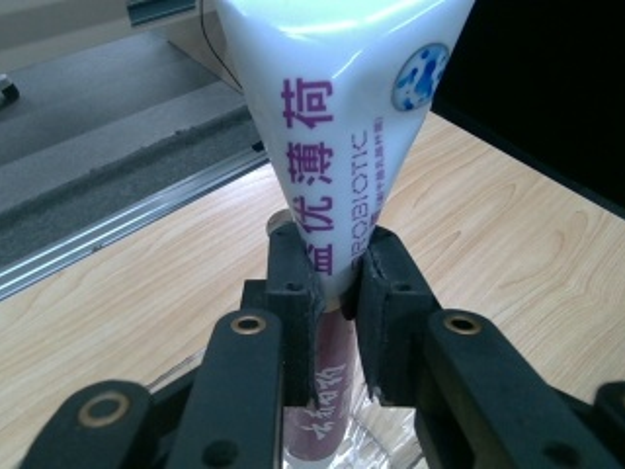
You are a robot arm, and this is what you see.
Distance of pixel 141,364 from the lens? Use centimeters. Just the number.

28.9

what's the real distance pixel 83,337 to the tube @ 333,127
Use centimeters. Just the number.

30.2

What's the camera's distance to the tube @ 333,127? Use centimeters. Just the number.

6.7

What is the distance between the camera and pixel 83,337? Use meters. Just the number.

0.298

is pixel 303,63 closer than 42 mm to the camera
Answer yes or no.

No

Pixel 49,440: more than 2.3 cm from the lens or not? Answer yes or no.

Yes

